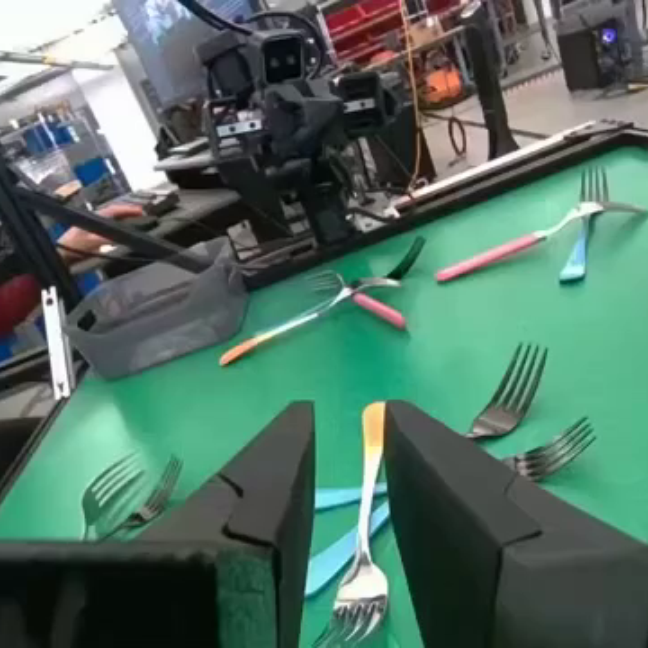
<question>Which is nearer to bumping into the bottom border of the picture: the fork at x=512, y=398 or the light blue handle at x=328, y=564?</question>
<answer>The light blue handle</answer>
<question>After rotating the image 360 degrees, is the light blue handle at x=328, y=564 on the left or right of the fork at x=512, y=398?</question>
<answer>Left</answer>
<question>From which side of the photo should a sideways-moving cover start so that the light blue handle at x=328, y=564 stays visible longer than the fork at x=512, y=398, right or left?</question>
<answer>Right</answer>
